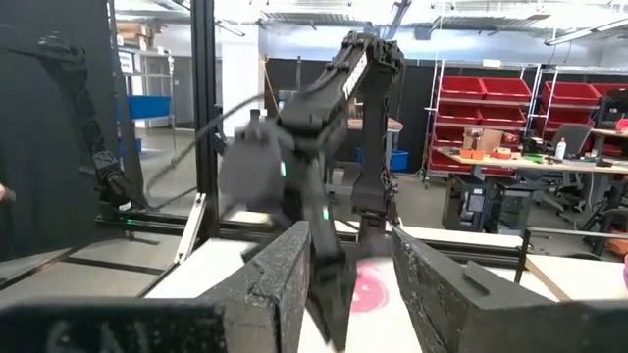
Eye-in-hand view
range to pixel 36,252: 2.07 m
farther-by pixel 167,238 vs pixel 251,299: 0.64 m
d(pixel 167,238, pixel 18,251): 2.07 m
